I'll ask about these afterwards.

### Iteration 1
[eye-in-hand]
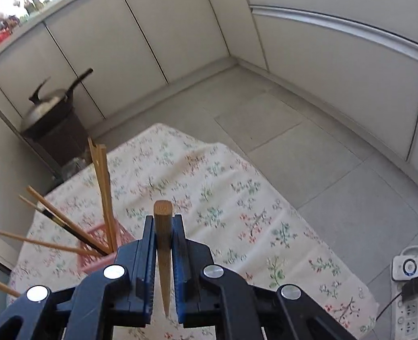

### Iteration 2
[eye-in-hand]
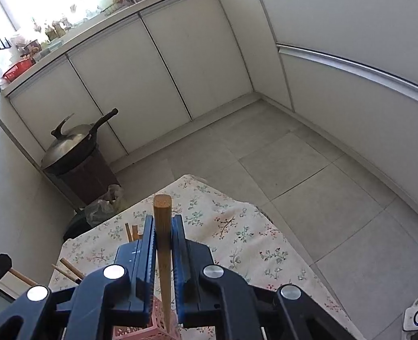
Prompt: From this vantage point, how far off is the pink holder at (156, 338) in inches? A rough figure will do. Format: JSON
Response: {"estimate_in": 13}

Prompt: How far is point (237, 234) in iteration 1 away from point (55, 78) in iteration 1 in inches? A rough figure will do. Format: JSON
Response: {"estimate_in": 47}

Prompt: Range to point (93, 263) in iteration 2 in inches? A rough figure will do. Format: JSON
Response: {"estimate_in": 21}

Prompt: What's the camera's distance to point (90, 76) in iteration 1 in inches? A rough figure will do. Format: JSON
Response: {"estimate_in": 44}

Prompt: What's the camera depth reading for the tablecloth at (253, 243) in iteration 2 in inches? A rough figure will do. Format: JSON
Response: {"estimate_in": 18}

